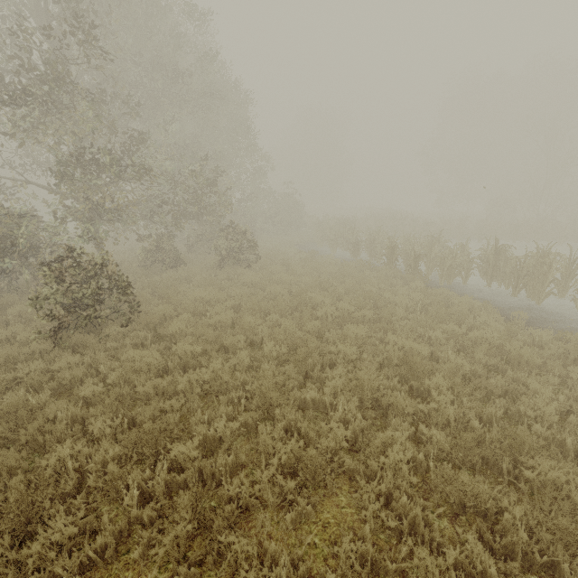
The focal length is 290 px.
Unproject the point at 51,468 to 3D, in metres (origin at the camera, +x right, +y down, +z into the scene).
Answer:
(-3.12, 2.36, 3.81)

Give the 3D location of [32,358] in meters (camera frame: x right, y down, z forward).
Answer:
(-6.36, 1.71, 7.15)

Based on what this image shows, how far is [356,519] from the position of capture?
138 inches

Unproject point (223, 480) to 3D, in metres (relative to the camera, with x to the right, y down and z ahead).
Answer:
(-0.84, 2.46, 3.71)

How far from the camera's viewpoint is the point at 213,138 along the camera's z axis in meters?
19.9

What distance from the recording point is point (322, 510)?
3602mm

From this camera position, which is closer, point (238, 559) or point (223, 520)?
point (238, 559)

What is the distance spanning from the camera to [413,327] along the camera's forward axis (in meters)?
7.91

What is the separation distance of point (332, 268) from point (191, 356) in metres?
8.23

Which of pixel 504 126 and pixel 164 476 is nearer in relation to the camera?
pixel 164 476

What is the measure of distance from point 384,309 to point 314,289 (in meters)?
3.12

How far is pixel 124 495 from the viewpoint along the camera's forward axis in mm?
3557

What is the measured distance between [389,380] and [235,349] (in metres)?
3.56

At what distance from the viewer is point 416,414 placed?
4.80 meters

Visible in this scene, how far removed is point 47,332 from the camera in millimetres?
7703

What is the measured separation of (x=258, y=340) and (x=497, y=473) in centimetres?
519

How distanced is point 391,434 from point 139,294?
904cm

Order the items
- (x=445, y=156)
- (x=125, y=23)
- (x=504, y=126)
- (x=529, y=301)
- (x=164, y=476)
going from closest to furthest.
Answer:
1. (x=164, y=476)
2. (x=529, y=301)
3. (x=125, y=23)
4. (x=504, y=126)
5. (x=445, y=156)

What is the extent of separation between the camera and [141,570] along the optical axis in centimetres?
301

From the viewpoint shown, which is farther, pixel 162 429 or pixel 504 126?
pixel 504 126

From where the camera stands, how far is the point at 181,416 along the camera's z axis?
5.19 m

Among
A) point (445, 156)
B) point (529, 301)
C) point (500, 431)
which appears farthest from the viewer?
point (445, 156)

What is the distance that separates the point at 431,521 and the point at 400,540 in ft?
1.37
